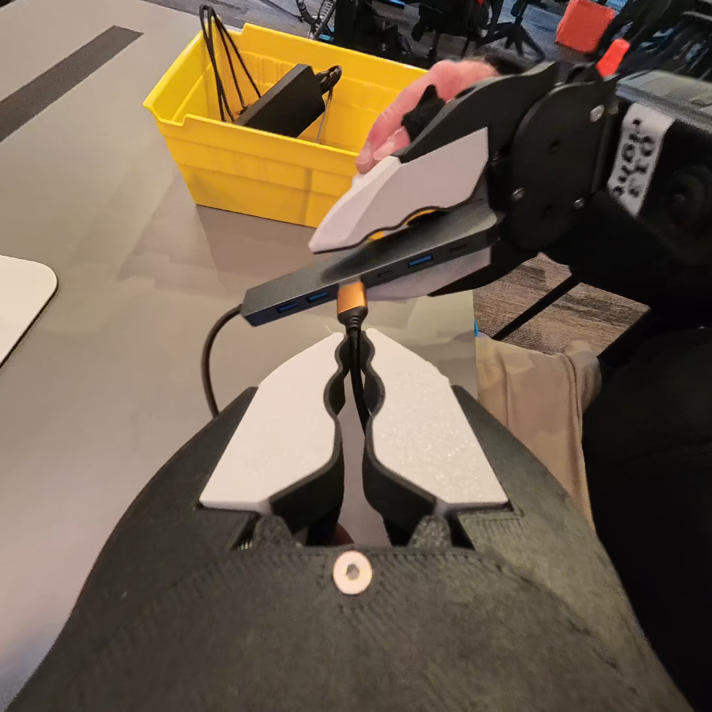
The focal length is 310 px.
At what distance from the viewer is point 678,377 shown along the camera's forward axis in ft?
0.85

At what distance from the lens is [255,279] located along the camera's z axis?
1.078ft

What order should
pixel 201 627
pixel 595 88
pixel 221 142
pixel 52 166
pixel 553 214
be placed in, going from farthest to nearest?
1. pixel 52 166
2. pixel 221 142
3. pixel 553 214
4. pixel 595 88
5. pixel 201 627

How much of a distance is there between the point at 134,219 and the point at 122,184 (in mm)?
59

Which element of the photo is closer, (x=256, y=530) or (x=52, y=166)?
(x=256, y=530)

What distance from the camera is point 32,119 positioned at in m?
0.38

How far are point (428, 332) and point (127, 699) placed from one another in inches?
12.76

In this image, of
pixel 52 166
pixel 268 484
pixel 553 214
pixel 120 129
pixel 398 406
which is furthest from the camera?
pixel 120 129

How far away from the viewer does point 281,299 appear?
0.16 metres

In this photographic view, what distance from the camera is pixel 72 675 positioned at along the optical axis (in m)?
0.04

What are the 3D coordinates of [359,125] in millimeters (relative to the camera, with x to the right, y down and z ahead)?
(5, -324, 440)

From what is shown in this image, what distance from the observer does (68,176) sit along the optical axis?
1.146 ft

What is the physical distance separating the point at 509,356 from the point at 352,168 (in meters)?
0.28

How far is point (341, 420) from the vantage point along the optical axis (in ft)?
0.90

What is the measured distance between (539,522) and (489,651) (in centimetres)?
2.6

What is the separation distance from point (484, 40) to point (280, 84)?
83.67 inches

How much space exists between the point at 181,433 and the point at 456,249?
24.1 cm

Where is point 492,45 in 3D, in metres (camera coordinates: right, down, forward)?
(1.222, -2.772, 2.794)

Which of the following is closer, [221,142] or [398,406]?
[398,406]

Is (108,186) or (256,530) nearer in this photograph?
(256,530)

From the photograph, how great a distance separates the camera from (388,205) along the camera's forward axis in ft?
0.47

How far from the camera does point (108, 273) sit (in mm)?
302

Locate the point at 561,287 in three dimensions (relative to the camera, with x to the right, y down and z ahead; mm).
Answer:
(533, -174, 801)
